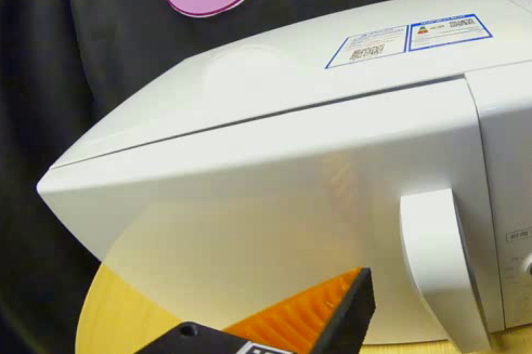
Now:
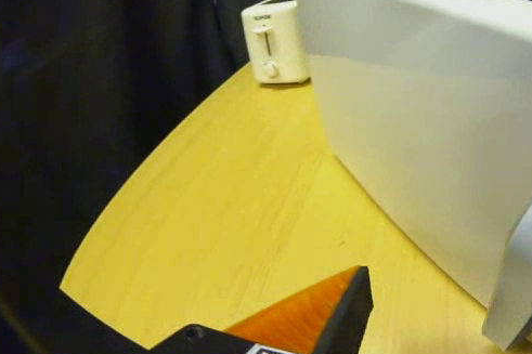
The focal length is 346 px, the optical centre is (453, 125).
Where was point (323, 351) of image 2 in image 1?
on the gripper
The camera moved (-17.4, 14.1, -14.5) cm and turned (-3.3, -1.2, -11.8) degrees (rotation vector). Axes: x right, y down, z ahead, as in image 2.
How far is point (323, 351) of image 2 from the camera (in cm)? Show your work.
Match in image 1: it moves with the camera, so can't triangulate
Depth by eye: about 7.5 cm
